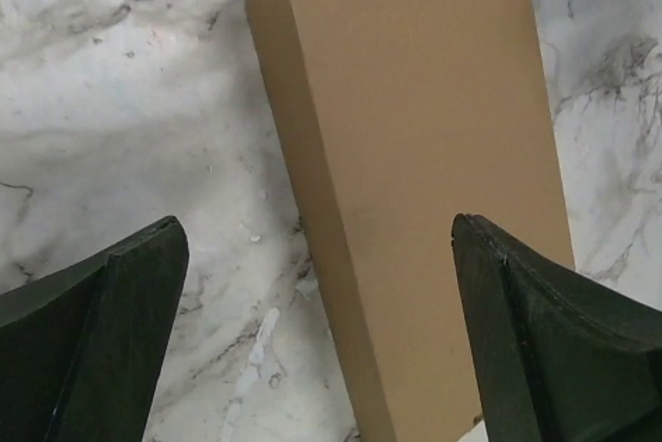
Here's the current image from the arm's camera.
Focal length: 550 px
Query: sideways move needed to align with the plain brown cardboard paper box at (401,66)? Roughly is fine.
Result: 29 millimeters right, roughly.
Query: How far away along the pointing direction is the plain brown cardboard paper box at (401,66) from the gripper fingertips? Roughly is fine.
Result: Roughly 80 millimeters.
